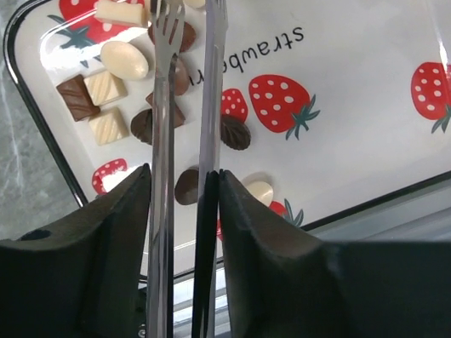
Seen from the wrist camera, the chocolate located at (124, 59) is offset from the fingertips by 0.05 m left.
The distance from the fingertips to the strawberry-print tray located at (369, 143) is 0.21 m.
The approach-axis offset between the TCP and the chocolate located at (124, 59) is 0.13 m.
